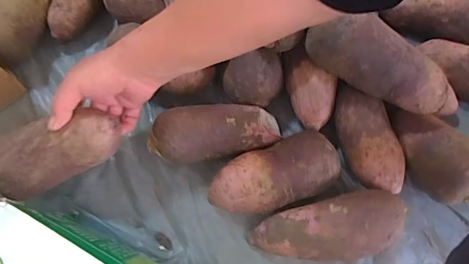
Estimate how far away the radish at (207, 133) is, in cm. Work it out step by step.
Endpoints: (149, 139), (277, 123)
True size ≈ 15.7 cm
Apparent size = √((277 - 149)² + (139 - 123)²) = 129 px
Focal length ≈ 380 px
Distance from the camera = focal length · true size / apparent size = 380 · 15.7 / 129 = 46.2 cm
